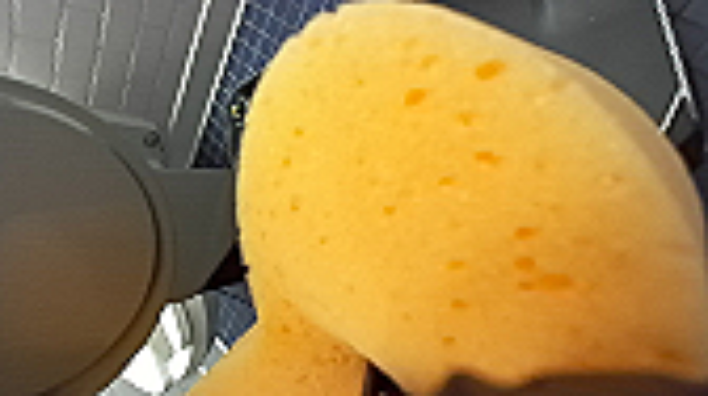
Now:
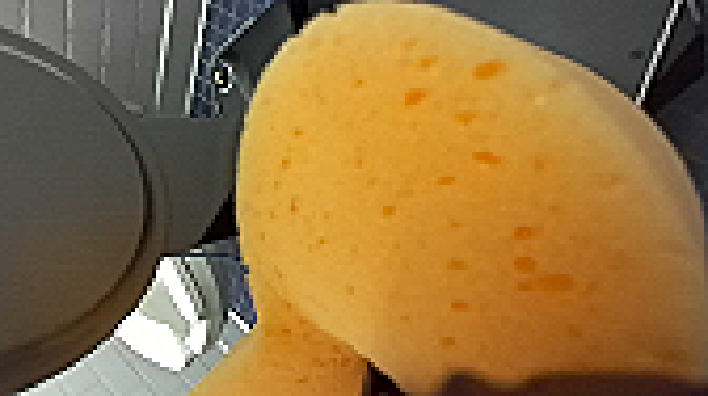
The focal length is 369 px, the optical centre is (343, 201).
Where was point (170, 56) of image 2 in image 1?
[192, 80]
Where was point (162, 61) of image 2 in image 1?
[183, 82]
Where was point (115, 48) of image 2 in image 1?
[140, 68]
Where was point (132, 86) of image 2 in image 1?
[150, 104]
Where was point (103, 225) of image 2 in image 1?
[108, 277]
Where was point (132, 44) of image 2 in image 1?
[156, 65]
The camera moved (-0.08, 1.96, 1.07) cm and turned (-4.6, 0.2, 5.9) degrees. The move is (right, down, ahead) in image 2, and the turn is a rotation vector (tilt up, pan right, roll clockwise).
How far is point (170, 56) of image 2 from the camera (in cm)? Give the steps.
Same point in image 1: (192, 80)
Lens distortion: small
Without the rotation = (192, 80) rotated by (4.6, -0.2, -5.9) degrees = (173, 63)
Parallax in y = 63 - 56 = 7 px, too small to triangulate
Estimated depth: about 113.4 cm
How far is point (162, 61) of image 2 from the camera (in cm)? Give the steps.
Same point in image 1: (183, 82)
Lens distortion: small
Without the rotation = (183, 82) rotated by (4.6, -0.2, -5.9) degrees = (164, 66)
Parallax in y = 66 - 61 = 5 px, too small to triangulate
Estimated depth: about 115.2 cm
